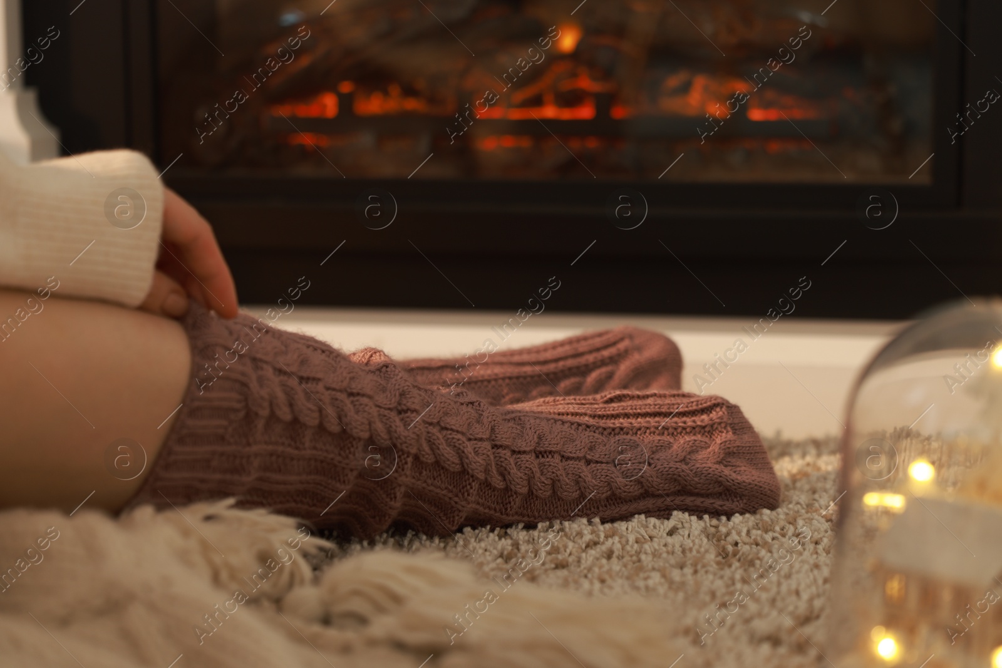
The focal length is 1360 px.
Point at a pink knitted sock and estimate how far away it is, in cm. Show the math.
Pixel: (436, 444)
Endpoints: (175, 424), (771, 474)
Size in pixels = √((771 - 175)² + (474 - 424)²) = 598 px
Real size ≈ 43.0 cm
Depth = focal length · real size / size in pixels = 1360 · 43.0 / 598 = 97.8 cm
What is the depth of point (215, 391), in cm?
91.3
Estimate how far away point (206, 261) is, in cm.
93.2
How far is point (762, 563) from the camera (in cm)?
94.3
